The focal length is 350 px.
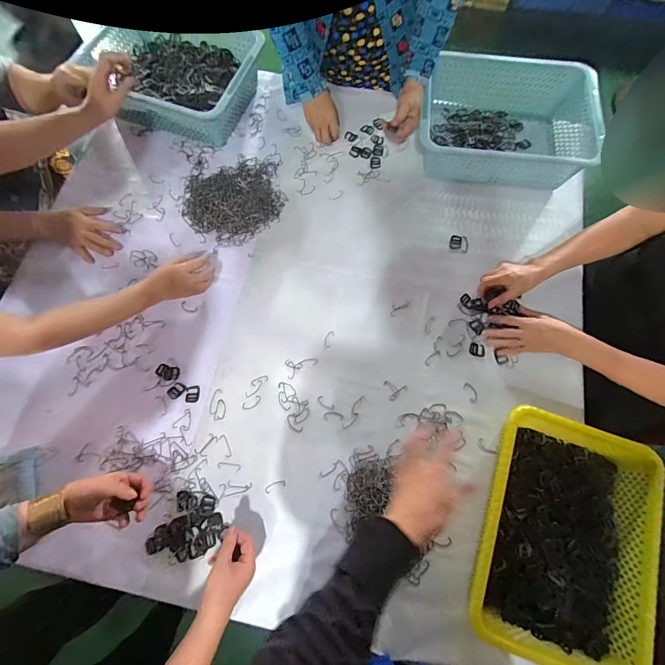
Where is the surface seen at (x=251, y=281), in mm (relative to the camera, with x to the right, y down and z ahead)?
(-178, -111, 773)

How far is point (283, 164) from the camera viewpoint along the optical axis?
2.899 ft

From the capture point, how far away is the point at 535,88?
861 millimetres

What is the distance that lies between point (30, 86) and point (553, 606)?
1.48 meters

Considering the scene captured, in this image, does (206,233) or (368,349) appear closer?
(368,349)

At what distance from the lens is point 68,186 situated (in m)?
0.89

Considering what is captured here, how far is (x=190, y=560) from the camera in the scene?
0.61 meters

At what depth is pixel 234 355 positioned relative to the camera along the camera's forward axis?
0.72 m

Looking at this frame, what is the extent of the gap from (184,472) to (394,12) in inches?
39.99

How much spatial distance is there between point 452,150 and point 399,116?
140 mm

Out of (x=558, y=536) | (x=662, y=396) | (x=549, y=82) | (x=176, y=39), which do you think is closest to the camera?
(x=558, y=536)

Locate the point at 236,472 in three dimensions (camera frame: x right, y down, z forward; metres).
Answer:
(-0.180, 0.262, 0.658)

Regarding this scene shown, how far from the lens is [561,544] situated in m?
0.59

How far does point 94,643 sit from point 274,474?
1174 millimetres

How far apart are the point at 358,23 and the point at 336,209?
1.249 ft

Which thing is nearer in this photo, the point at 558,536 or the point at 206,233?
the point at 558,536

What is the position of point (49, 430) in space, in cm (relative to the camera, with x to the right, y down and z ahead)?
(-55.1, 19.1, 68.5)

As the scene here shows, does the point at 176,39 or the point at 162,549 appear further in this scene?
the point at 176,39

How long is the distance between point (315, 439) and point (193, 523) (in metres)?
0.26

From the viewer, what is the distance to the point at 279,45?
75.4 cm

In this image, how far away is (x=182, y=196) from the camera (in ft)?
2.79

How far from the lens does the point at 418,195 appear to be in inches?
33.16

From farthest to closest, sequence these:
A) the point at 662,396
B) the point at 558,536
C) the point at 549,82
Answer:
the point at 549,82 → the point at 662,396 → the point at 558,536
